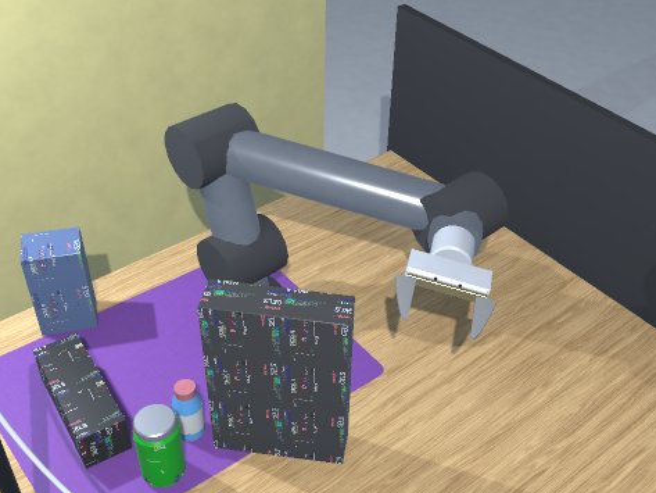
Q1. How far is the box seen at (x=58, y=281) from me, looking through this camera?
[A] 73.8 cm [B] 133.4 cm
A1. B

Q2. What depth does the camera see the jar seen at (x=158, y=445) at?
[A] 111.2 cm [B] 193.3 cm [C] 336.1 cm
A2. A

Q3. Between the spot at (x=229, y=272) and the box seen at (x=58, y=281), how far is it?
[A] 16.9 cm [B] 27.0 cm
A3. B

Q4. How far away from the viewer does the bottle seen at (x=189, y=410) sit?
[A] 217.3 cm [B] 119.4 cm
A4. B

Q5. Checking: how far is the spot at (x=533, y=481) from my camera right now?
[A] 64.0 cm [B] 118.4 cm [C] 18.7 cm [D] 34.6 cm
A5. B

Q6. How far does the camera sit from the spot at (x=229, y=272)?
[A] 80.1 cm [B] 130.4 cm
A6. B

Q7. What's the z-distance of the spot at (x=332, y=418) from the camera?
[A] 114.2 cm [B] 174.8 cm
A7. A

